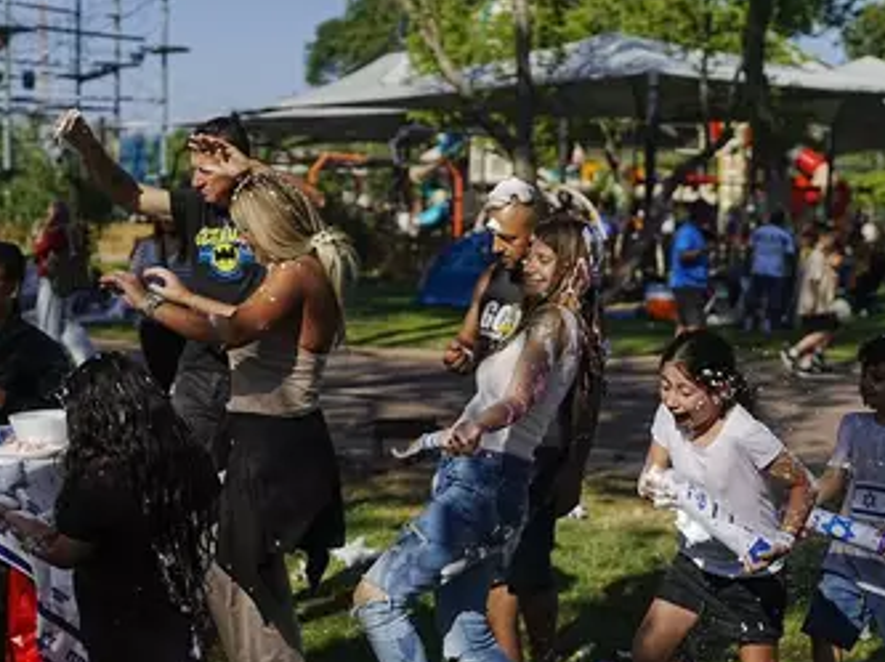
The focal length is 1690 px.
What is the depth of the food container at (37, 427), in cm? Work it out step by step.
Opposite edges: (9, 425), (66, 425)
Actual size ≈ 18.6 cm
Size in pixels = 66 - 9 = 57 px
Distance = focal length * actual size / size in pixels = 1690 * 18.6 / 57 = 551.5 cm
